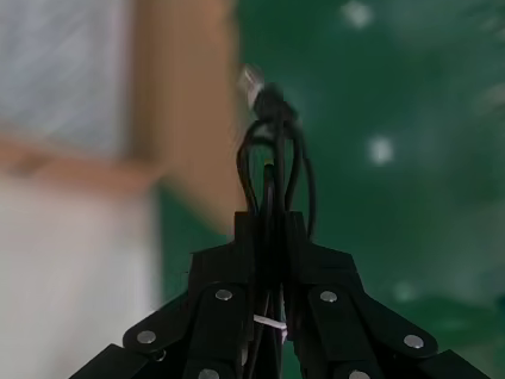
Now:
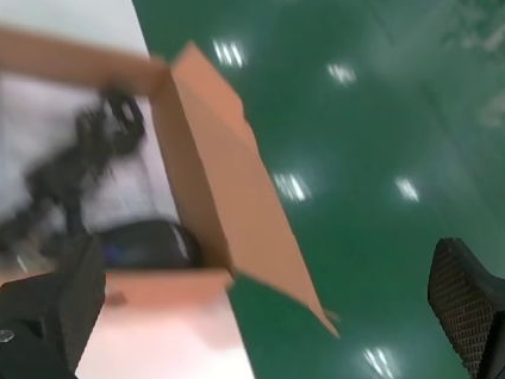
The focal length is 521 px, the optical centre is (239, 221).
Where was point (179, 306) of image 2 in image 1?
[95, 190]
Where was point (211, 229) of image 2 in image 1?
[152, 121]
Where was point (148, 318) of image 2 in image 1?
[58, 193]
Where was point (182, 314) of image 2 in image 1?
[96, 199]
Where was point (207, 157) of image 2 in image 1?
[171, 46]
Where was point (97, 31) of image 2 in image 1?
out of view
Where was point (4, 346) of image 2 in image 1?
on the gripper
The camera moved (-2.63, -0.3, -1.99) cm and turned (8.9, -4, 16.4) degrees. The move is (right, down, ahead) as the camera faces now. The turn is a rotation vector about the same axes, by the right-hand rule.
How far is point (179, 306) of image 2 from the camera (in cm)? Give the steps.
In image 1: (95, 190)
Lens distortion: small
With the camera's turn undone = (95, 190) rotated by (-8.9, 4, -16.4) degrees = (141, 306)
Parallax in x = 141 - 179 = -38 px
Pixels from centre = 141 - 239 = -98 px
Depth = (focal length × move right - pixels from centre × move ahead) / parallax = (521 × (-2.63) - (-98) × (-1.99)) / (-38) = (-1370.23 - 195.02) / (-38) = -1565.25 / (-38) = 41.2 cm
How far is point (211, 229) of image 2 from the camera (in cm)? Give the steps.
In image 1: (152, 121)
Lens distortion: small
With the camera's turn undone = (152, 121) rotated by (-8.9, 4, -16.4) degrees = (177, 225)
Parallax in x = 177 - 211 = -34 px
Pixels from centre = 177 - 239 = -62 px
Depth = (focal length × move right - pixels from centre × move ahead) / parallax = (521 × (-2.63) - (-62) × (-1.99)) / (-34) = (-1370.23 - 123.38) / (-34) = -1493.61 / (-34) = 43.9 cm
